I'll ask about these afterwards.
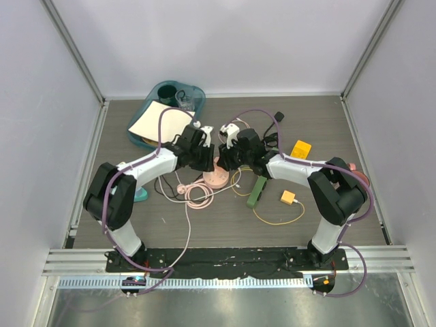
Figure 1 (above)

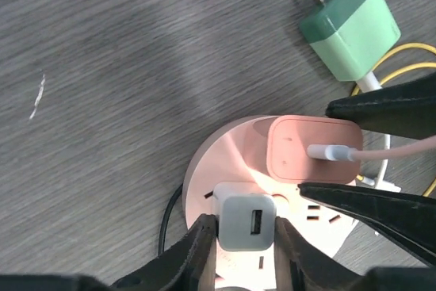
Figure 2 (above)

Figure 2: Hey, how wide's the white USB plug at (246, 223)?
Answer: About 0.026 m.
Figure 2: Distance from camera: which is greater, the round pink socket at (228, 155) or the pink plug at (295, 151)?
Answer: The round pink socket.
